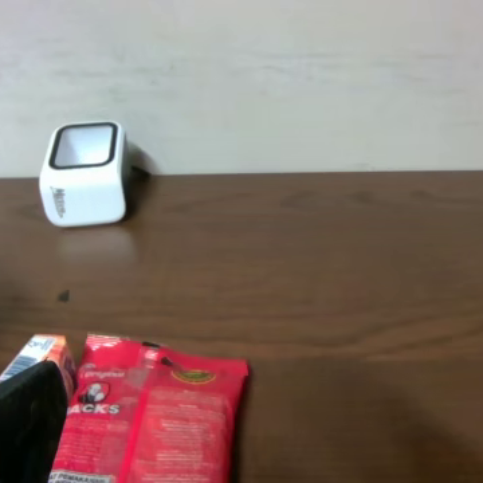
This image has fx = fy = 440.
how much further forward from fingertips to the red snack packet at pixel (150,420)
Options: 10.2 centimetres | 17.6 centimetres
10.2 centimetres

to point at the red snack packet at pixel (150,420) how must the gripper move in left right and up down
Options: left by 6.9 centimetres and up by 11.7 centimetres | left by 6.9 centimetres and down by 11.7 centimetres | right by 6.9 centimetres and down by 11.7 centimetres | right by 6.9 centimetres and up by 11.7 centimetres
left by 6.9 centimetres and down by 11.7 centimetres

